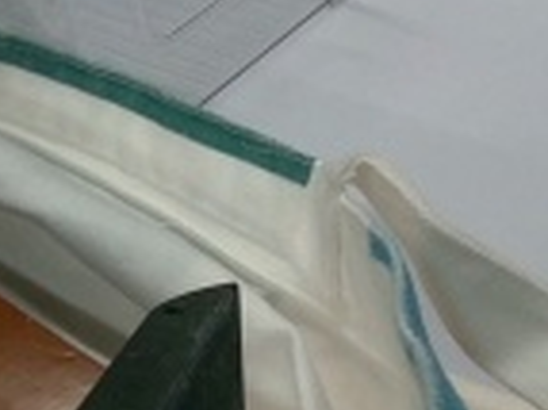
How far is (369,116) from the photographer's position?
1.035 ft

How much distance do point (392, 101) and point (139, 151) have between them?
0.390ft

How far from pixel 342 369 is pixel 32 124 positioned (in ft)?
0.423

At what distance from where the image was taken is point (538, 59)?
32.8 centimetres

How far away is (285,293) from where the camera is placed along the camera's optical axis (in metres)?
0.200

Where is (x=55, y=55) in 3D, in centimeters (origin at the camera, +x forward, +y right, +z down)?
(25.8, -6.2, -4.3)

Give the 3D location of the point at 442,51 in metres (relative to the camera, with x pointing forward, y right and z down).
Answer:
(0.340, 0.069, -0.062)

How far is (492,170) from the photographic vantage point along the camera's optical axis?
28.3 centimetres

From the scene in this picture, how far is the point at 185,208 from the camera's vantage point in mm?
225

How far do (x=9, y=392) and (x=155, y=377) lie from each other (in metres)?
0.119

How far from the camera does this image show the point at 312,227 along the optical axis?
0.663ft

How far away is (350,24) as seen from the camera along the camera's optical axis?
36.7cm

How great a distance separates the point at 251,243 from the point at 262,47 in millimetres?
161

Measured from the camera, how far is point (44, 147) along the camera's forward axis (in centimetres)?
25.3

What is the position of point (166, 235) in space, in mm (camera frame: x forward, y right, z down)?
(216, -26, 8)

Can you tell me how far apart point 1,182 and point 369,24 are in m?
0.185

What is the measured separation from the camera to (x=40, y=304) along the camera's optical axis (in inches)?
9.28
